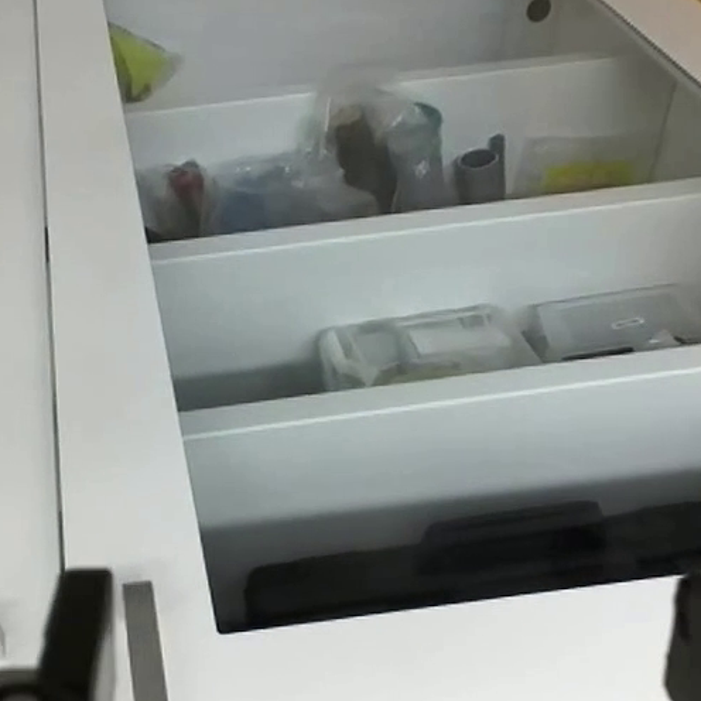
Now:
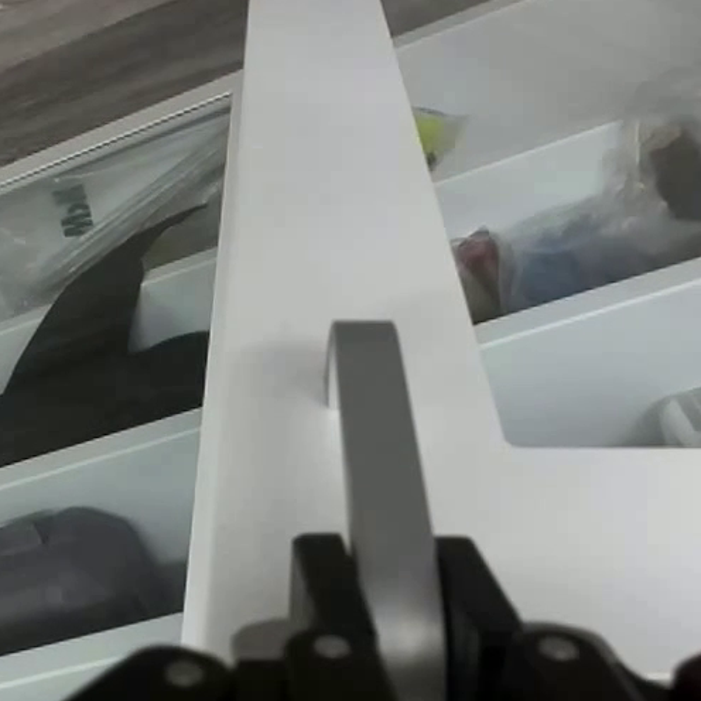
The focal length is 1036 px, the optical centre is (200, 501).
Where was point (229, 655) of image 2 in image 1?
moved
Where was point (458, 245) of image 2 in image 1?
[170, 170]
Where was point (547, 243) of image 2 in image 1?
[246, 184]
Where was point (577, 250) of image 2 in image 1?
[270, 195]
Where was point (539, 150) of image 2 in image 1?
[248, 102]
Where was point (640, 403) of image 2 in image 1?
[307, 329]
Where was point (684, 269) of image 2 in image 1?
[355, 224]
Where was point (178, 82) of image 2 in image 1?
out of view
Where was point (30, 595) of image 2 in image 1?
out of view
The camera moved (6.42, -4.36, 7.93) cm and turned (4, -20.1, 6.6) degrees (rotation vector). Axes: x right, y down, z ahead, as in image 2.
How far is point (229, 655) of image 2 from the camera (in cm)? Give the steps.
Match in image 1: it moved, so can't triangulate
Depth ≈ 17.9 cm
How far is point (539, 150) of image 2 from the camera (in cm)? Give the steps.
Match in image 1: (248, 102)
Lens distortion: small
Without the rotation = (248, 102) rotated by (-4, 20.1, -6.6) degrees = (581, 133)
Shift in x = 581 - 539 = 42 px
Pixels from centre = 581 - 200 = 381 px
Depth = (focal length * move right - pixels from centre * move ahead) / shift = (1036 * 6.42 - 381 * 7.93) / 42 = (6651.12 - 3021.33) / 42 = 3629.79 / 42 = 86.4 cm
